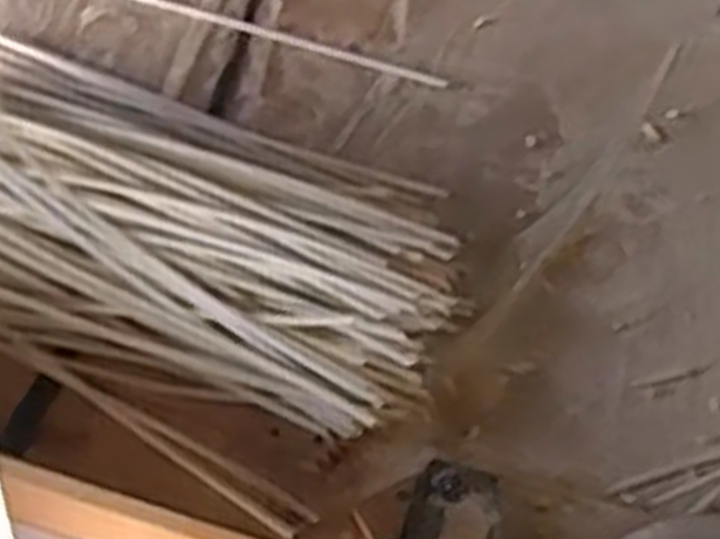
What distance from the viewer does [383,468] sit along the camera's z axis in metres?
0.79

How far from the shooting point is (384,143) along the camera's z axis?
3.363ft

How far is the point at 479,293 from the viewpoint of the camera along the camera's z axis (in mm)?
930

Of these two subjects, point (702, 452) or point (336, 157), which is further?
point (336, 157)

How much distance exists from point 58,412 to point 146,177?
21.1 centimetres

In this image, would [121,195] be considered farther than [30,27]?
No

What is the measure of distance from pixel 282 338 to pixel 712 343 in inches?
14.04

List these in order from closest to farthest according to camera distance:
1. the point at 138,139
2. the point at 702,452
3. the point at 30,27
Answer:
the point at 702,452 → the point at 138,139 → the point at 30,27

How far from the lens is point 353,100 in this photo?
1.06 meters

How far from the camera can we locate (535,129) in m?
1.05

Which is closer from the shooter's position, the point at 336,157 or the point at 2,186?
the point at 2,186

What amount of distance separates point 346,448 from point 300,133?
0.35 meters

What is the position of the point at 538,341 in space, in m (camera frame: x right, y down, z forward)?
(0.144, 0.058, 0.909)

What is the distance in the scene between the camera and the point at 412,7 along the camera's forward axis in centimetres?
114.6

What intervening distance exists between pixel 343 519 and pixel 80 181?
1.091 feet

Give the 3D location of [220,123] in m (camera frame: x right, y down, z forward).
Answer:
(-0.127, -0.134, 1.019)

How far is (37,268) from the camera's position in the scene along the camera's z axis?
83.9 centimetres

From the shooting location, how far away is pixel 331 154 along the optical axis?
1002 millimetres

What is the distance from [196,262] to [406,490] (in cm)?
24.2

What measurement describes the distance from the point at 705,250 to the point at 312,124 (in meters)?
0.37

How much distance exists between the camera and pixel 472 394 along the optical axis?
2.851 ft

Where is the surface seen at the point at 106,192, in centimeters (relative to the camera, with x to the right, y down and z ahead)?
(-19.8, -6.0, 86.8)

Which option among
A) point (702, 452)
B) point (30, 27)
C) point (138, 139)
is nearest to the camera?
point (702, 452)
